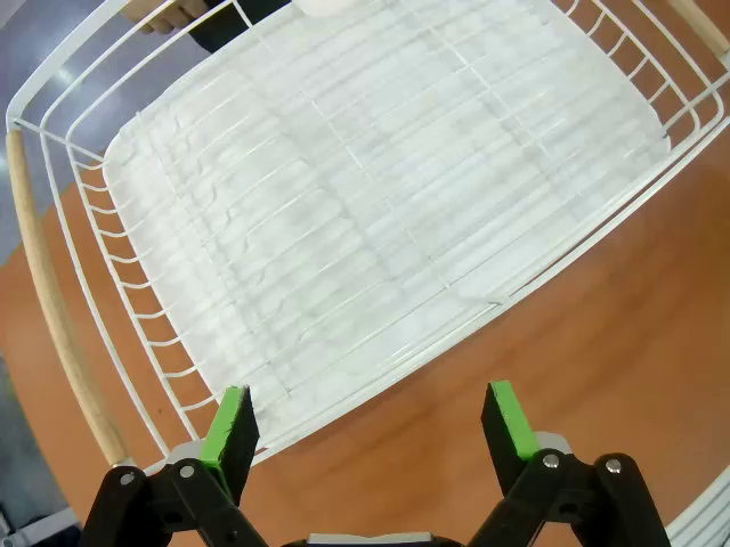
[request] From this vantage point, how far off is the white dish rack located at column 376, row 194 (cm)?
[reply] about 30.4 cm
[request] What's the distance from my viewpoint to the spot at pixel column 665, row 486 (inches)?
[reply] about 9.8 in
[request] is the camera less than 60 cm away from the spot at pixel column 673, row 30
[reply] yes
